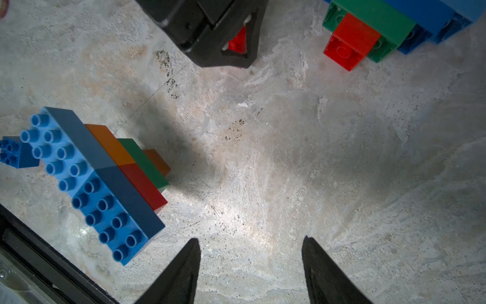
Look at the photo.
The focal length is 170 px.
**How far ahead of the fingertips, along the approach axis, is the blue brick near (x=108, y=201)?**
The forward offset of the blue brick near (x=108, y=201) from the gripper's fingertips along the approach axis is 33 mm.

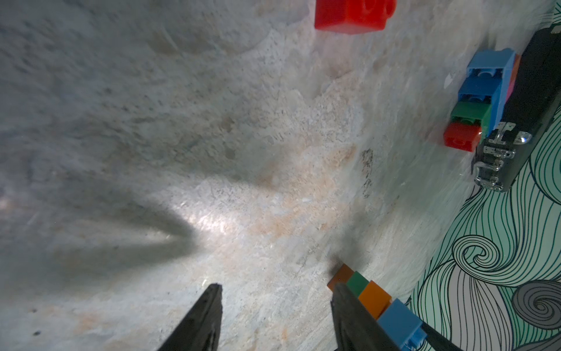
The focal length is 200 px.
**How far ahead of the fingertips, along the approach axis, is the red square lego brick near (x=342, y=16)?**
The forward offset of the red square lego brick near (x=342, y=16) from the gripper's fingertips along the approach axis is 44 mm.

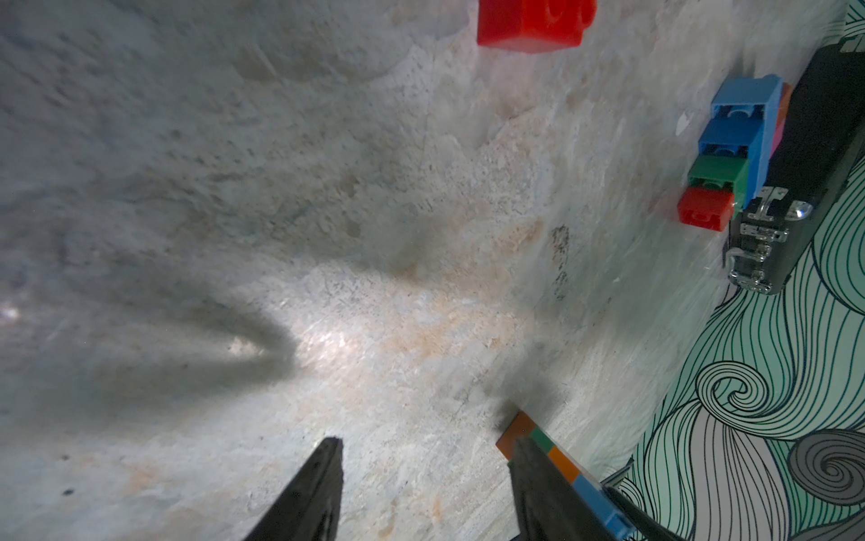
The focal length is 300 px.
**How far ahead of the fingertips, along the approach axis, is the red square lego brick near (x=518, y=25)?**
The forward offset of the red square lego brick near (x=518, y=25) from the gripper's fingertips along the approach axis is 49 mm.

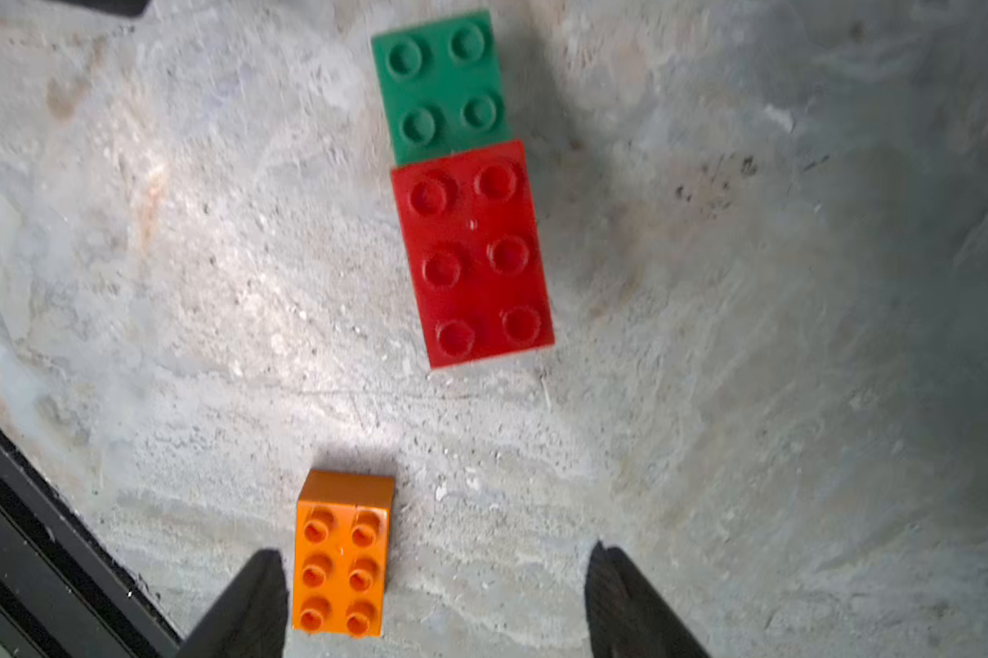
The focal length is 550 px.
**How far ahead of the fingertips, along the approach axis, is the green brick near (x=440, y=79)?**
The forward offset of the green brick near (x=440, y=79) from the gripper's fingertips along the approach axis is 85 mm.

